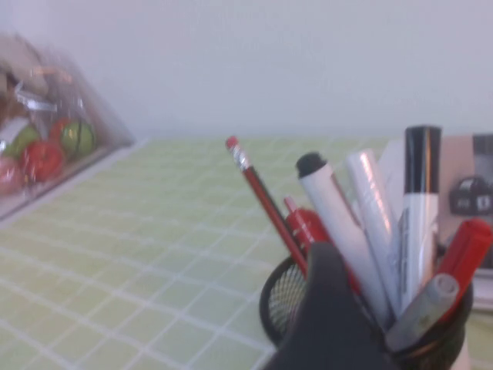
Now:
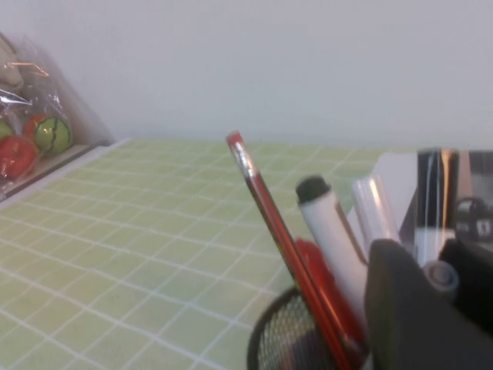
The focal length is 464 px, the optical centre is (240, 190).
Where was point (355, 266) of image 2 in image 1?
[351, 229]
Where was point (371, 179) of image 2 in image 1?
[363, 154]
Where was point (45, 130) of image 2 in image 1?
[70, 134]
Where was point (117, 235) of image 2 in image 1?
[141, 227]
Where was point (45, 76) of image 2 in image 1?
[68, 81]
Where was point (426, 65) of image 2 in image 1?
[429, 54]
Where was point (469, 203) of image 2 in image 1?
[471, 181]
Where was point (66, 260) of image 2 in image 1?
[96, 252]
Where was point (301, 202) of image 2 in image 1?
[301, 176]
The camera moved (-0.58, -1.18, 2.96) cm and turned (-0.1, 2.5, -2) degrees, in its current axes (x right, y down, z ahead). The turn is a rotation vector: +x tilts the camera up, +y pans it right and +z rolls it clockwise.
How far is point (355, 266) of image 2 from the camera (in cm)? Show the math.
Same point in image 1: (351, 229)
Lens distortion: small
With the camera's turn undone = (351, 229) rotated by (0.1, -2.5, 2) degrees = (328, 231)
Disparity in y = 231 − 266 = -35 px
Pixels from centre = 231 − 190 = 41 px
Depth = (focal length × move down − pixels from centre × move ahead) / disparity = (464 × (-1.18) − 41 × 2.96) / (-35) = (-547.52 − 121.36) / (-35) = -668.88 / (-35) = 19.1 cm
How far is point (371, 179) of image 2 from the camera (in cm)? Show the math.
Same point in image 1: (363, 154)
Lens distortion: small
With the camera's turn undone = (363, 154) rotated by (0.1, -2.5, 2) degrees = (343, 157)
Disparity in x = 343 − 371 = -28 px
Pixels from centre = 343 − 240 = 103 px
Depth = (focal length × move right − pixels from centre × move ahead) / disparity = (464 × (-0.58) − 103 × 2.96) / (-28) = (-269.12 − 304.88) / (-28) = -574 / (-28) = 20.5 cm
